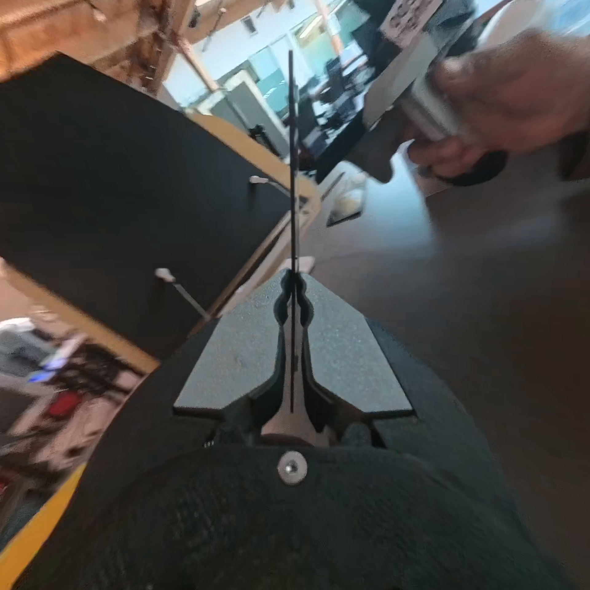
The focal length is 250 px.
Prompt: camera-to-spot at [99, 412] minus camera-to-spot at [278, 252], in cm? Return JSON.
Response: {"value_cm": 227.3}

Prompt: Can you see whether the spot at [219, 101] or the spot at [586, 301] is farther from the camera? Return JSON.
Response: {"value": "spot at [219, 101]"}

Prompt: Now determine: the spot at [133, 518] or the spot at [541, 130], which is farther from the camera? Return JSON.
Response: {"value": "spot at [541, 130]"}

